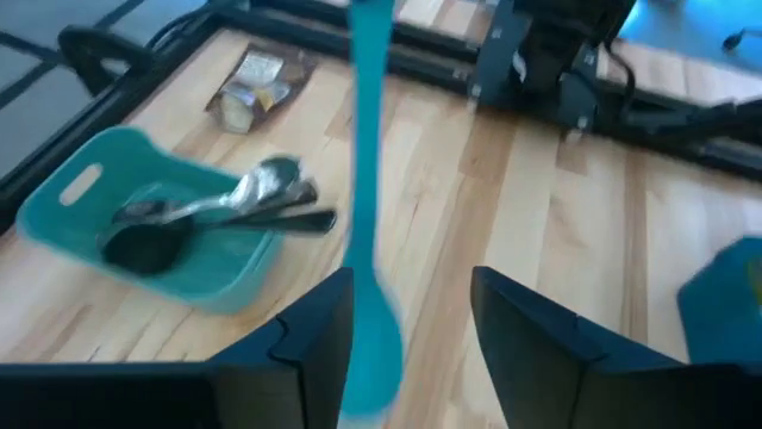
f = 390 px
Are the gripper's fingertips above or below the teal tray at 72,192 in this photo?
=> below
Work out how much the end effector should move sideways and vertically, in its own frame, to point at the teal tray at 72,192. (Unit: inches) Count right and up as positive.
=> (-9.3, -0.8)
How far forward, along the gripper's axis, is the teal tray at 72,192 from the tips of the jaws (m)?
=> 0.168
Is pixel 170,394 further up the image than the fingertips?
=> no
